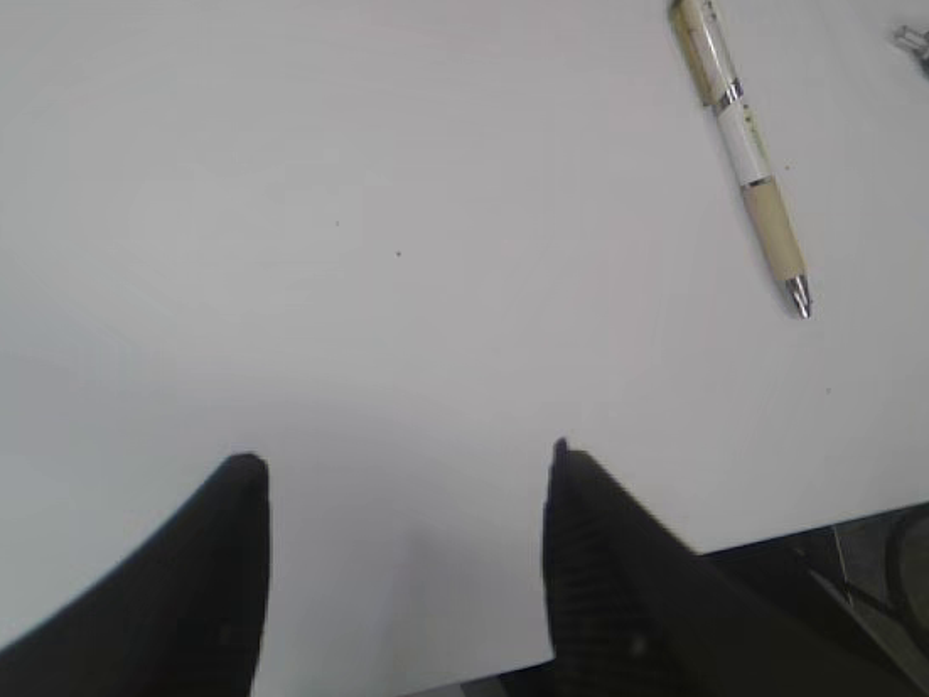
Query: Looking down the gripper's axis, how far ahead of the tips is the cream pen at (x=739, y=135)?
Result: Still 22.0 cm.
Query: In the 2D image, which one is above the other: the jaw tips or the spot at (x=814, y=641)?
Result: In the 2D image, the jaw tips are above the spot at (x=814, y=641).
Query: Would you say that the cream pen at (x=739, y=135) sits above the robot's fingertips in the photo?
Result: Yes.
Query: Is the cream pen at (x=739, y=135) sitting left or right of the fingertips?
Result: My answer: right.
